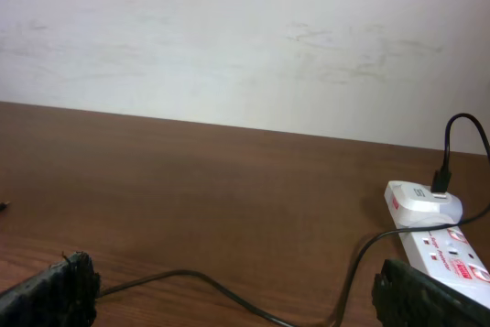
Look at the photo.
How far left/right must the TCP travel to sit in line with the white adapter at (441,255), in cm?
Right: 20.6 cm.
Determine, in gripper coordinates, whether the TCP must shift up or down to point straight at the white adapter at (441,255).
Down.
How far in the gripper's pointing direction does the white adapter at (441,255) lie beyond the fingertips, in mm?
163 mm.
